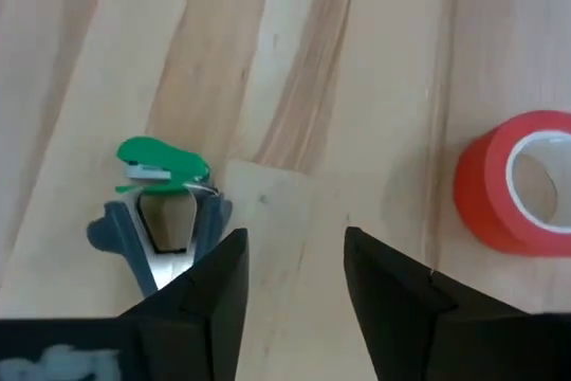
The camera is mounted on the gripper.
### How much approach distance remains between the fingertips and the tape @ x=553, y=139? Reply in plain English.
Around 4.4cm forward.

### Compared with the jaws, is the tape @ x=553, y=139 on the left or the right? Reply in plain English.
Easy: right.

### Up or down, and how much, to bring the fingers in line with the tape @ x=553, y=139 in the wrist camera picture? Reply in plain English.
Looks like 2.6cm up.

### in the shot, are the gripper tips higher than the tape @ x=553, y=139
No.

